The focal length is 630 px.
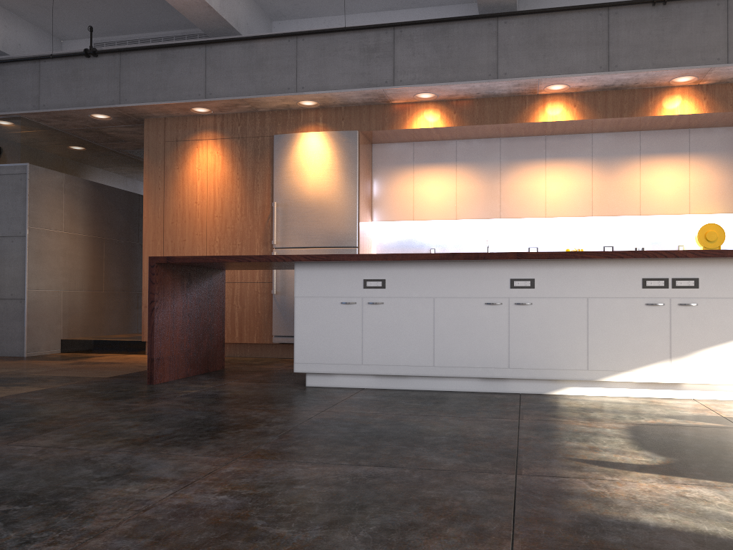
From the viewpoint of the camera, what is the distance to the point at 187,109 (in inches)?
273

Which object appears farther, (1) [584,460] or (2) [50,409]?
(2) [50,409]

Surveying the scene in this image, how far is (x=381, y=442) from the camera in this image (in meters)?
2.85

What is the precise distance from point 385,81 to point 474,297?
284cm

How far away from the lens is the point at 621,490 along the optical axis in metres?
2.13

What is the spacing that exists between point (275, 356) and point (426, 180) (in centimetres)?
260

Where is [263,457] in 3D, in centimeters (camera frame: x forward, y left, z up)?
(256, 52, -68)

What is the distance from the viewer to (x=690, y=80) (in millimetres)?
5965

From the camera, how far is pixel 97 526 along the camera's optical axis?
5.83ft

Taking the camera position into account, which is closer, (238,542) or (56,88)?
(238,542)

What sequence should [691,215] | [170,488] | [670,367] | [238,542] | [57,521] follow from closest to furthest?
[238,542] < [57,521] < [170,488] < [670,367] < [691,215]

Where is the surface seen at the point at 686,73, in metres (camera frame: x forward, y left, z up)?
(5.78, -2.67, 1.96)

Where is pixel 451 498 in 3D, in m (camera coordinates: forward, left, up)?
(2.05, -0.19, -0.67)

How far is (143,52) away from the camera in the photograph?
676 cm

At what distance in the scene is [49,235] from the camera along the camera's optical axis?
7.34 m

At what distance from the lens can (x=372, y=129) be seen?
674 cm

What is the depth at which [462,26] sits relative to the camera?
6066mm

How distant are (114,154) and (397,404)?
6.82 meters

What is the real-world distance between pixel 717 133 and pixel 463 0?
3.07 meters

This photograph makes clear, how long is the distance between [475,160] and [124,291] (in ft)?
16.8

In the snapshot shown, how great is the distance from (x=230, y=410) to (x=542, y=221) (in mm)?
4586

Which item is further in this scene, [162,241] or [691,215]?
[162,241]

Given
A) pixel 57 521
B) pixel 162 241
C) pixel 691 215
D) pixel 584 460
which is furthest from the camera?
pixel 162 241
